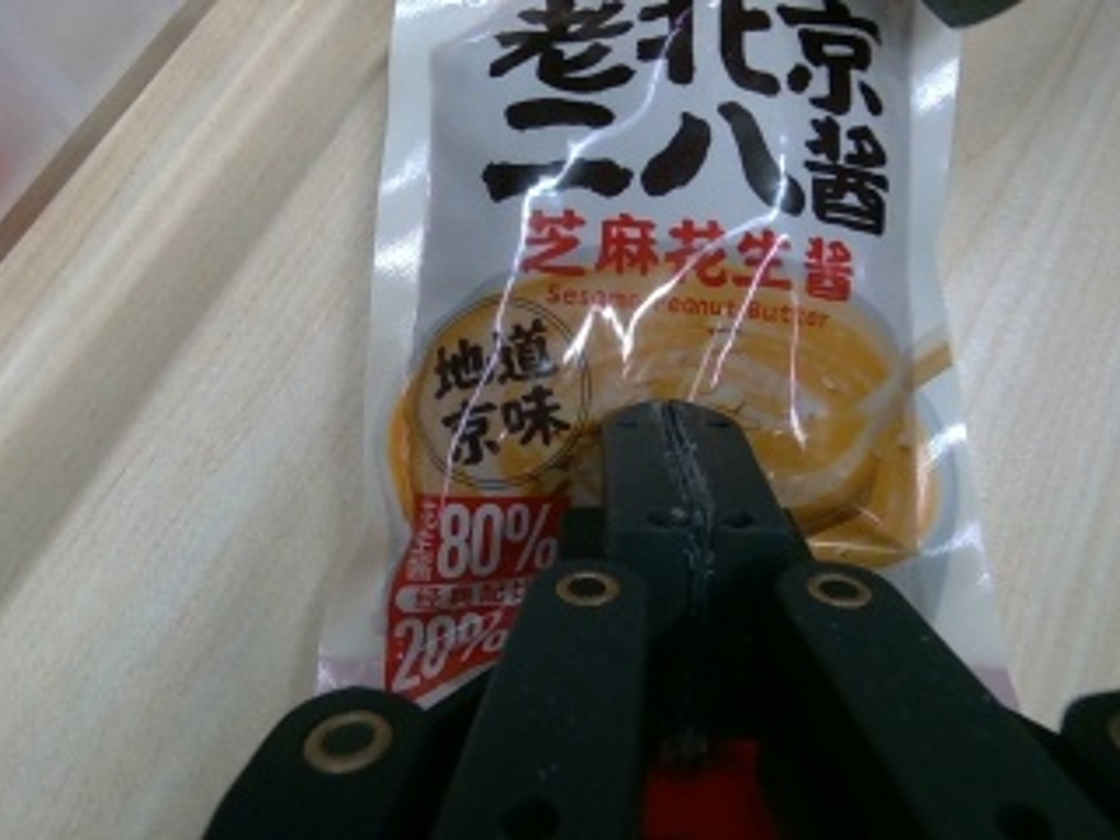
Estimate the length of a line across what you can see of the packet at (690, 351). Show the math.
Real span ≈ 9.1 cm
Endpoints: (372, 351), (946, 351)
Apparent span = 946 - 372 = 574 px
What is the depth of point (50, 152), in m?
0.108
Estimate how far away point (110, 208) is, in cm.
11.7
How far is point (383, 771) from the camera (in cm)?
5.3
